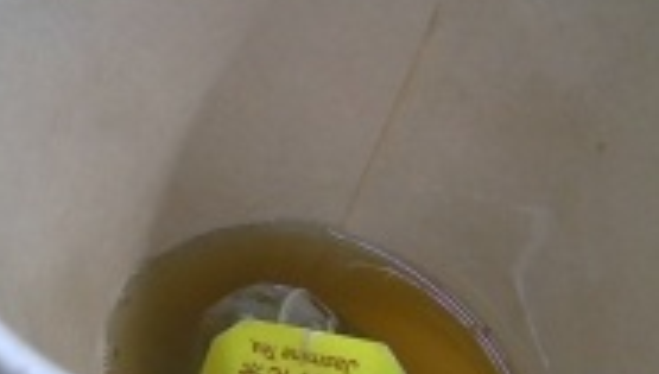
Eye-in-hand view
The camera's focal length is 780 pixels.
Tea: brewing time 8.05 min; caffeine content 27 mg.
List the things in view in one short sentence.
A tea bag with a yellow tag and an amber liquid are in view, along with a beige surface marked by a thin brown line.
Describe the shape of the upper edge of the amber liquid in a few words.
A curved, rounded arc
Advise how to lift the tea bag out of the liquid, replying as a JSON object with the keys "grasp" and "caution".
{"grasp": "pinch the yellow paper tag or its string and lift slowly", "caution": "the liquid may be hot and the wet bag may drip"}
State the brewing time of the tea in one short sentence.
The tea's brewing time is 8.05 min.
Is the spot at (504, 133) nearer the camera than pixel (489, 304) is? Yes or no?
Yes.
